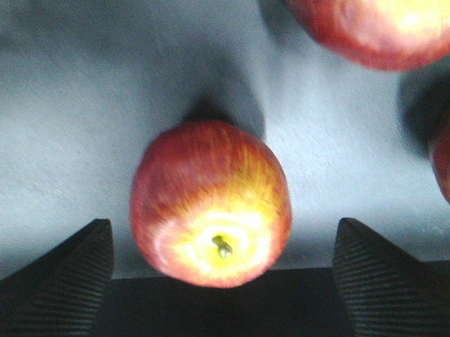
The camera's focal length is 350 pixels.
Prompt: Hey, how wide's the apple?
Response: roughly 6.8 cm

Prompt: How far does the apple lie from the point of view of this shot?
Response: roughly 13.6 cm

